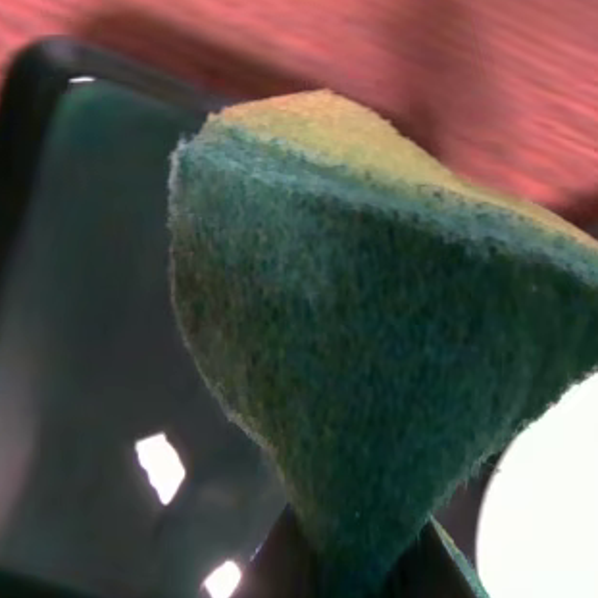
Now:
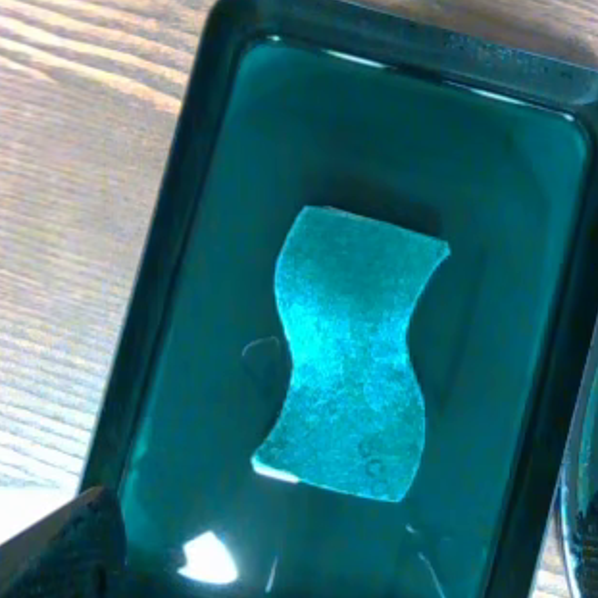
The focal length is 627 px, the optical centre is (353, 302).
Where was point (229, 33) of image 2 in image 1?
[39, 75]
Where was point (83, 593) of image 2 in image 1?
on the gripper
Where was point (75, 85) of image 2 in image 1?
out of view
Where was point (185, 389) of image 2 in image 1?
out of view
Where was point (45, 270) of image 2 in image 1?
out of view
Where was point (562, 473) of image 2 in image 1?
hidden
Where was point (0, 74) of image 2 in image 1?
out of view
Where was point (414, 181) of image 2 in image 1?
hidden
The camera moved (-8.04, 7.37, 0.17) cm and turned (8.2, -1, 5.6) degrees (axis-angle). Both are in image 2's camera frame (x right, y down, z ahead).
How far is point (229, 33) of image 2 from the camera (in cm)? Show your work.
Same point in image 1: (39, 75)
Lens distortion: small
With the camera's turn undone = (39, 75) rotated by (-8.2, 1, -5.6) degrees = (48, 203)
Parallax in x = 48 − 229 = -181 px
Pixels from centre = 48 − 353 = -305 px
Depth = (focal length × move right − pixels from centre × move ahead) / parallax = (627 × (-8.04) − (-305) × 0.17) / (-181) = (-5041.08 − (-51.85)) / (-181) = -4989.23 / (-181) = 27.6 cm
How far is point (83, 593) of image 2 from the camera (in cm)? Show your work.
Same point in image 1: it moves with the camera, so can't triangulate
Depth ≈ 8.4 cm
